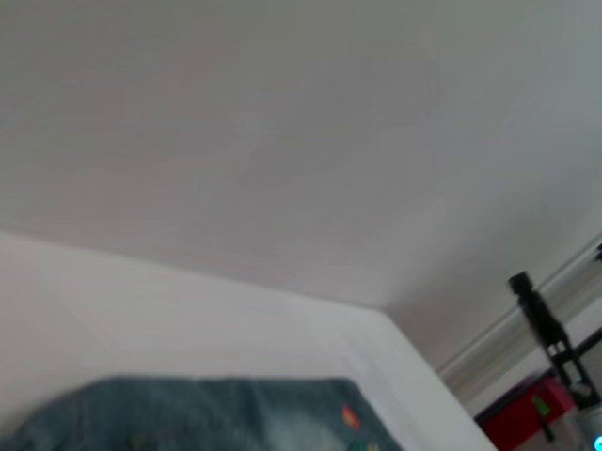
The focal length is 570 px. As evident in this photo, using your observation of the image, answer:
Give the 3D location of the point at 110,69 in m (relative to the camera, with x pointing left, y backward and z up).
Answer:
(0.146, -0.458, 0.127)

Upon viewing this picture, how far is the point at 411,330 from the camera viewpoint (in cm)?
118.0

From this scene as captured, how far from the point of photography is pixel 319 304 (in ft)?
2.87

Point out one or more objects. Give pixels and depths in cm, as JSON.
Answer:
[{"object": "shorts", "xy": [208, 413], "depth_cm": 46.7}]

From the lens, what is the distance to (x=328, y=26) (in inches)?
20.65

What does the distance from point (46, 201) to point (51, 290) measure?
9.2 cm

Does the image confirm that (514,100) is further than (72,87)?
Yes

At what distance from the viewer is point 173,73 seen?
48.6 centimetres

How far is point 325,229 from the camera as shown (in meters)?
0.76

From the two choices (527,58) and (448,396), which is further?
(448,396)

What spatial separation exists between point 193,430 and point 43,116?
0.900 ft

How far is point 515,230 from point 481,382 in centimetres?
68.5

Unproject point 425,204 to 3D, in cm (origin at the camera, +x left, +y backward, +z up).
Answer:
(-19.2, -84.5, 3.6)

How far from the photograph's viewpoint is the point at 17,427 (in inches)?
13.87

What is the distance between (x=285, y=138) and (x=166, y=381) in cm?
27.7

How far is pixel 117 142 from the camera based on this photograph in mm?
511

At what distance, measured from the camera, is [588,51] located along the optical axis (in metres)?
0.77
